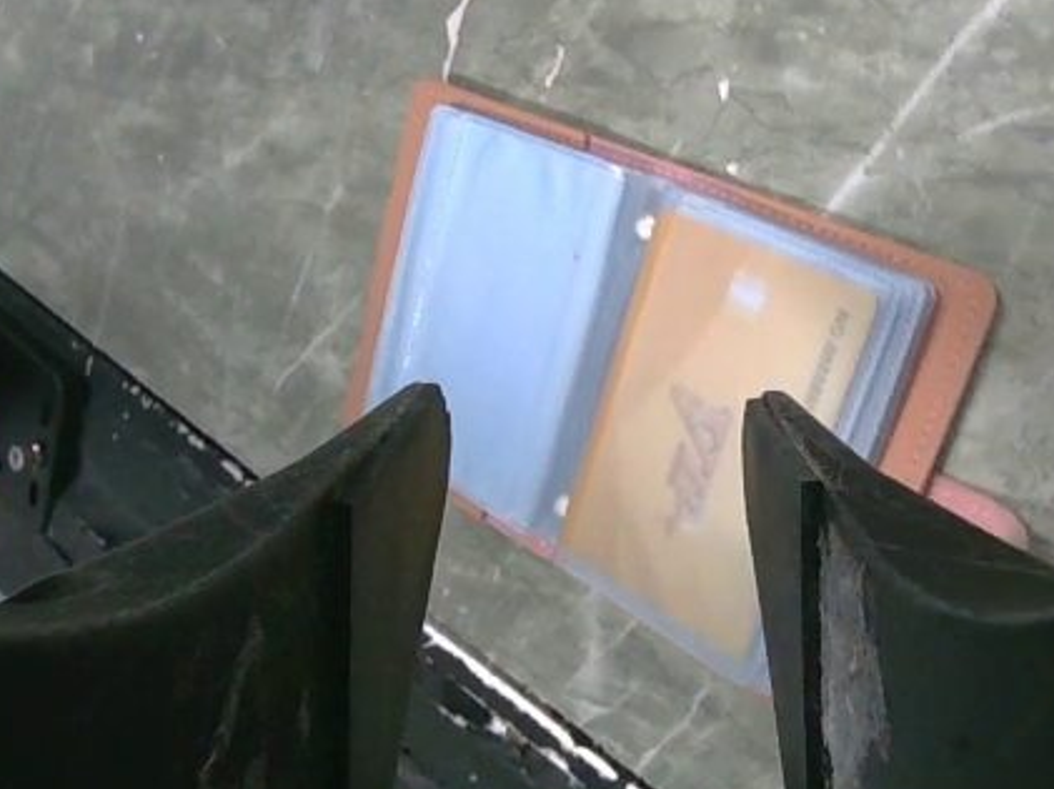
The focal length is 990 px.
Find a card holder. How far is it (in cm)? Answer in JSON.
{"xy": [599, 296], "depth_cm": 22.9}
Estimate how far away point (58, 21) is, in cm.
37.8
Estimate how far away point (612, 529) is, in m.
0.227
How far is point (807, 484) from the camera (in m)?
0.101
